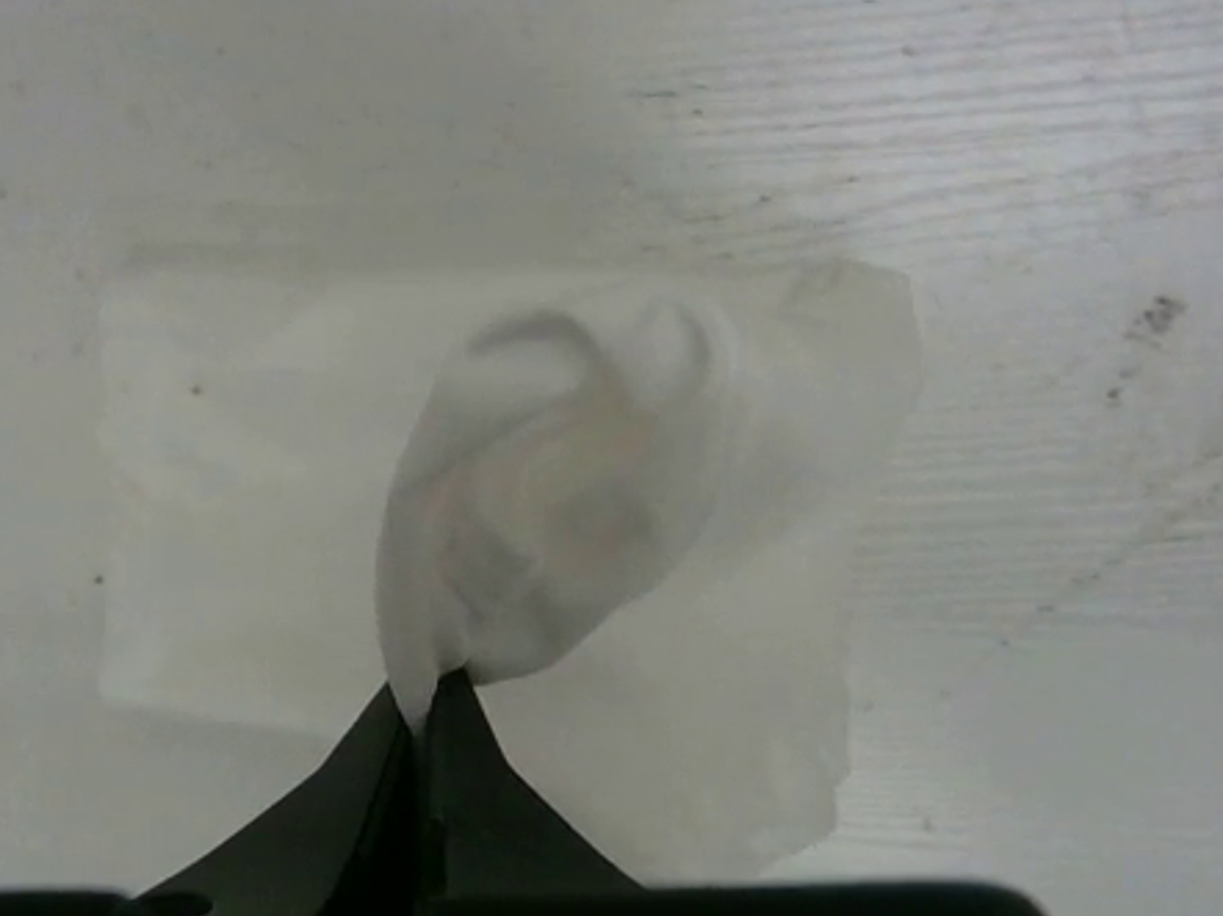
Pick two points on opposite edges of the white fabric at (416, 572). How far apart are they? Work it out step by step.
Actual size: about 19.1 cm
Endpoints: (109, 572), (845, 572)
Apparent size = 845 - 109 = 736 px
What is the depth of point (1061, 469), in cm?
24.0
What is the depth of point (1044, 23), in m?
0.225
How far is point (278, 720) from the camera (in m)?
0.295
